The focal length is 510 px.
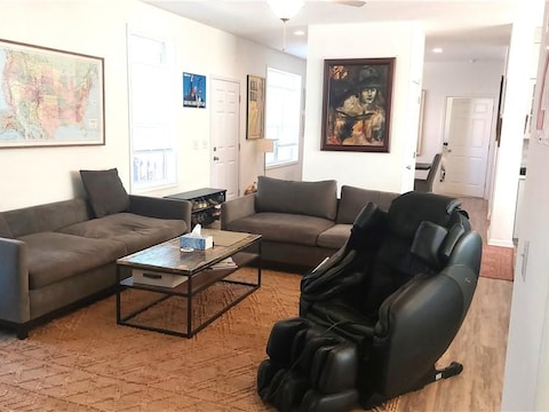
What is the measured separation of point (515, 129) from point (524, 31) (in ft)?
3.54

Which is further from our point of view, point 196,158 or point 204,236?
point 196,158

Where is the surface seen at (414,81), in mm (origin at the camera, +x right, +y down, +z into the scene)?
(1773, -1570, 6402)

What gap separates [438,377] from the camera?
286 centimetres

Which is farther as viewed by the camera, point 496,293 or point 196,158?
point 196,158

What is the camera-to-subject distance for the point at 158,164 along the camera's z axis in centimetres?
610

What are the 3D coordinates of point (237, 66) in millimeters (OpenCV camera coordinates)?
(-550, -2059, 7530)

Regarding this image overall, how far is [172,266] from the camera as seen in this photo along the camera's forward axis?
10.9ft

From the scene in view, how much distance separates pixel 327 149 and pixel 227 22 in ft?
6.71

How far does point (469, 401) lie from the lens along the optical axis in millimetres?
2660

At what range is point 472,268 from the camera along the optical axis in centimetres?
265

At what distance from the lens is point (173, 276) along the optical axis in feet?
11.2

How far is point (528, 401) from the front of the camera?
3.99 feet

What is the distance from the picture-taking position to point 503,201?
596 cm

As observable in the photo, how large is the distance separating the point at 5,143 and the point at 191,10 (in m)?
2.74

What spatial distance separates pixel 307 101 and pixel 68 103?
10.1ft

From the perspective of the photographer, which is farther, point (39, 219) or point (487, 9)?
point (487, 9)

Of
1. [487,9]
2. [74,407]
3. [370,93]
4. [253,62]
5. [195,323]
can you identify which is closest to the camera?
[74,407]

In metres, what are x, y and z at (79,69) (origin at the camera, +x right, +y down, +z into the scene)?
(-1.81, -1.27, 4.73)

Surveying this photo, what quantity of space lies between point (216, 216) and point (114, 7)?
2645mm

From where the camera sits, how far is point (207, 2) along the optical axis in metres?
5.40

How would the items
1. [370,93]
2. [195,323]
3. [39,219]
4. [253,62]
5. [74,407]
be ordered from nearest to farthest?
[74,407] < [195,323] < [39,219] < [370,93] < [253,62]

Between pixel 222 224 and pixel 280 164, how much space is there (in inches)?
186
